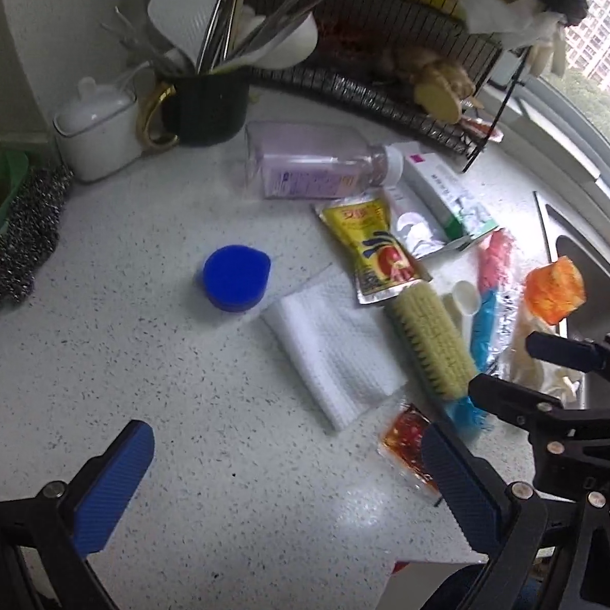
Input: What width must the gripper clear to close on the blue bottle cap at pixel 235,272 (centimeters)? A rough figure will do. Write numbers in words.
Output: Four centimetres.
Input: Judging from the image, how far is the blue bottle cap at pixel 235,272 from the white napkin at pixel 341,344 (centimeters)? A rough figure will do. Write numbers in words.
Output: Eight centimetres.
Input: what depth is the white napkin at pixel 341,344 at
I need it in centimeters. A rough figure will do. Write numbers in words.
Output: Twenty-one centimetres.
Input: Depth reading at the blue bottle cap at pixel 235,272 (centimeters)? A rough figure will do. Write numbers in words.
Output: Twenty centimetres.
